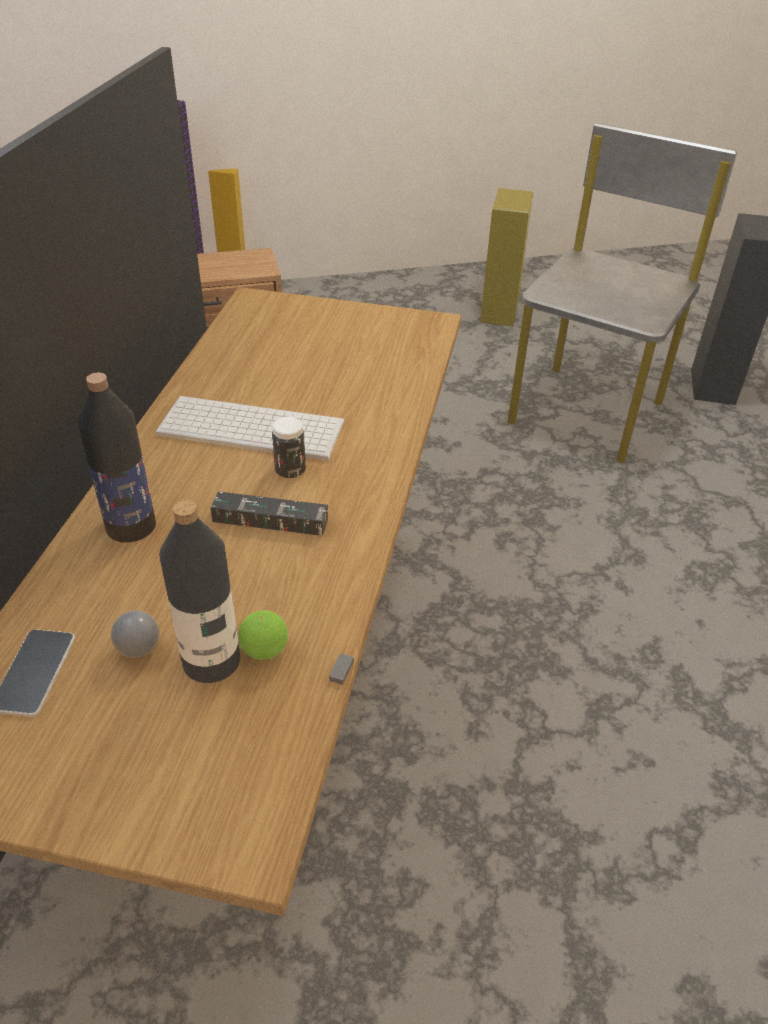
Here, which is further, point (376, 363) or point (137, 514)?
point (376, 363)

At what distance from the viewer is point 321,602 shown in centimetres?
141.6

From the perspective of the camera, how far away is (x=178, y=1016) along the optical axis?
1.518 m

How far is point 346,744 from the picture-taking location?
6.357 feet

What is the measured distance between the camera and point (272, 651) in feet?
4.237

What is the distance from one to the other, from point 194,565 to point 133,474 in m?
0.365

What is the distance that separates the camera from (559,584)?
91.47 inches

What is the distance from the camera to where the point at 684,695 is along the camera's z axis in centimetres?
205.9

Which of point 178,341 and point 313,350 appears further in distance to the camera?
point 178,341

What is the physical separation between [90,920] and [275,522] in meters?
0.847

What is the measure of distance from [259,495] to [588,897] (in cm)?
101.3

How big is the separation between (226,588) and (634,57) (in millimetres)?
3089

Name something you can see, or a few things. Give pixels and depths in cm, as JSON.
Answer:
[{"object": "jar", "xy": [288, 447], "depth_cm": 159.7}, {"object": "bottle", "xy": [200, 597], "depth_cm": 116.8}]

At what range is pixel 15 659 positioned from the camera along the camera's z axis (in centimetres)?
130.5

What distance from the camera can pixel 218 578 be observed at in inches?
45.98

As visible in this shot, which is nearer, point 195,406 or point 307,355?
point 195,406

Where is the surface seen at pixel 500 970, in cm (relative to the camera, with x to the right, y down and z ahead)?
(21.4, 84.3, 158.7)

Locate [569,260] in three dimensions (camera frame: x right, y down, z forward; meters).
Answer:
(0.593, -0.804, 2.758)
